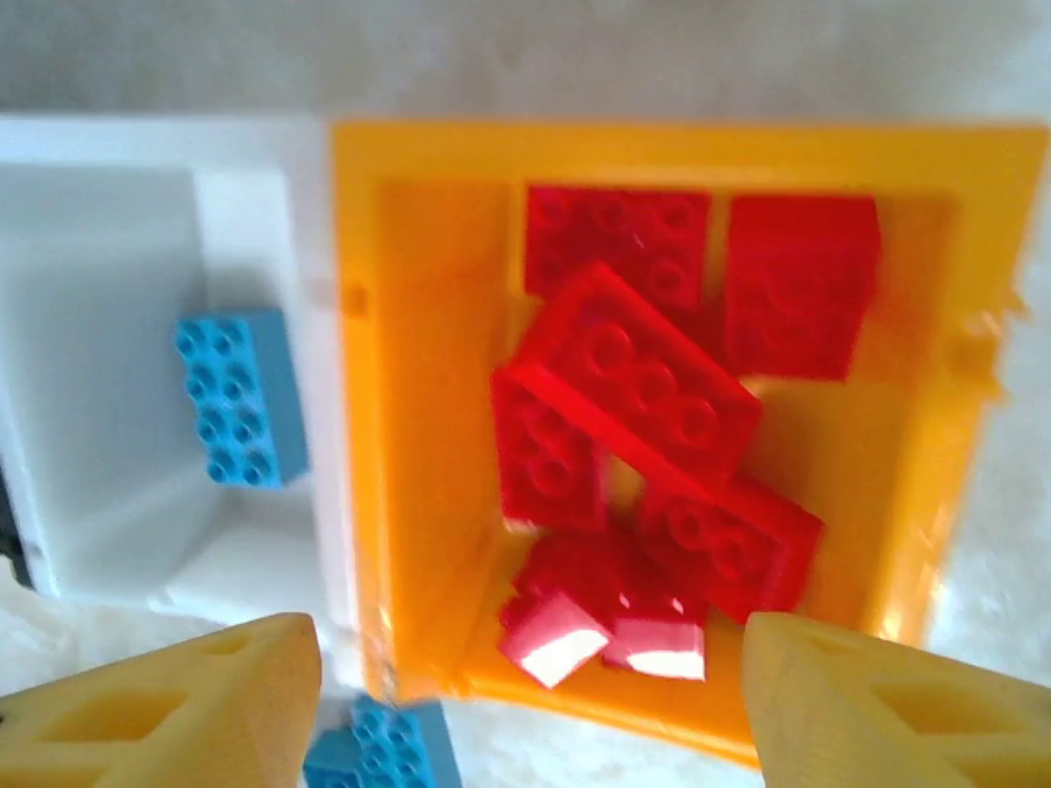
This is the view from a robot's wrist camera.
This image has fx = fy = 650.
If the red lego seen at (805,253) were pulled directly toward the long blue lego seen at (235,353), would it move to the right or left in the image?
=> Left
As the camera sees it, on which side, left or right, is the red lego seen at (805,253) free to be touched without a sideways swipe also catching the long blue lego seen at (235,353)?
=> Right
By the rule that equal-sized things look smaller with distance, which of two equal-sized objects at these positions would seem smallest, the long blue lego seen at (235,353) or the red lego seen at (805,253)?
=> The long blue lego
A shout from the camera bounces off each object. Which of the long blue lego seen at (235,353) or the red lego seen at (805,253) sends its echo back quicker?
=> The red lego
